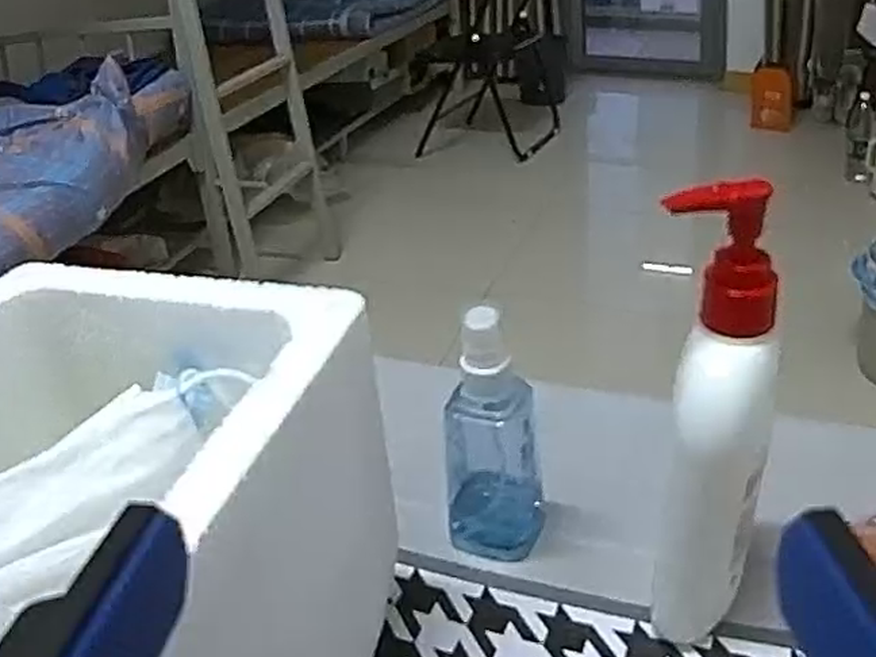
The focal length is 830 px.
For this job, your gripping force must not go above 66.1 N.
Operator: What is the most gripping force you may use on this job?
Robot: I may use at most 66.1 N of gripping force.
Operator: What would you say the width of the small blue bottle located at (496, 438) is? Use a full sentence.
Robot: The estimated width of the small blue bottle located at (496, 438) is 41 mm.
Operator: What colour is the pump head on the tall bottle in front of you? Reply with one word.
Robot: Red
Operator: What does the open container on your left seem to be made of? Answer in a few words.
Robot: White polystyrene-like foam
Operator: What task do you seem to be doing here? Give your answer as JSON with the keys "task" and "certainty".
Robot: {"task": "handling the bottles and the open container on the table, possibly packing or tidying", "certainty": "low"}
